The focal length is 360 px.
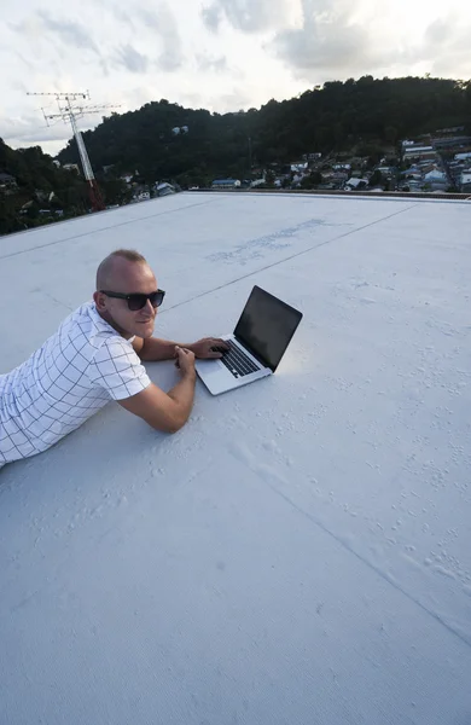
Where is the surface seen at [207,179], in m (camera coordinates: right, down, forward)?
(-2.14, -13.79, 26.94)

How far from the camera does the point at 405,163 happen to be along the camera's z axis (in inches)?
1009

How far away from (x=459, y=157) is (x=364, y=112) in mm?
13493

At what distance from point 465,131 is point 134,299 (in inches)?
1467

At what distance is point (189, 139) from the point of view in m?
35.6

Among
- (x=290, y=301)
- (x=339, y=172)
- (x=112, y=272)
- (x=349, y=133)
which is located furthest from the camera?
(x=349, y=133)

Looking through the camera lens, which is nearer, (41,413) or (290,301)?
(41,413)

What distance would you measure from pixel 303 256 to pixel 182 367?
63.3 inches

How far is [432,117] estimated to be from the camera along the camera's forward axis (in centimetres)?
3095

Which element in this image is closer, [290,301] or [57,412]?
[57,412]

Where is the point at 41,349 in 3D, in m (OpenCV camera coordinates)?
(-0.67, -0.04, 1.23)

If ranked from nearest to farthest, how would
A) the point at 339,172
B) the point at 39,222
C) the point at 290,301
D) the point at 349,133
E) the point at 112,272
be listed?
the point at 112,272
the point at 290,301
the point at 39,222
the point at 339,172
the point at 349,133

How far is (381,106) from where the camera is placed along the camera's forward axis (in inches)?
1265

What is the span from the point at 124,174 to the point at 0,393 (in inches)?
1581

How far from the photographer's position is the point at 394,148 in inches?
1207

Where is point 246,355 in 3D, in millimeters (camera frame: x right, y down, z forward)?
(48, -28, 1506)

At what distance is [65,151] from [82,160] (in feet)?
117

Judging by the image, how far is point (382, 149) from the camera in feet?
101

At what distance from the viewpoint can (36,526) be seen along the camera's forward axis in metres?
0.99

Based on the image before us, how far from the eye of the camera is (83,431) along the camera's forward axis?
4.23 feet

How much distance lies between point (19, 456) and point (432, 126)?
1585 inches

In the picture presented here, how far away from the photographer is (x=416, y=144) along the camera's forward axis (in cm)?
2977
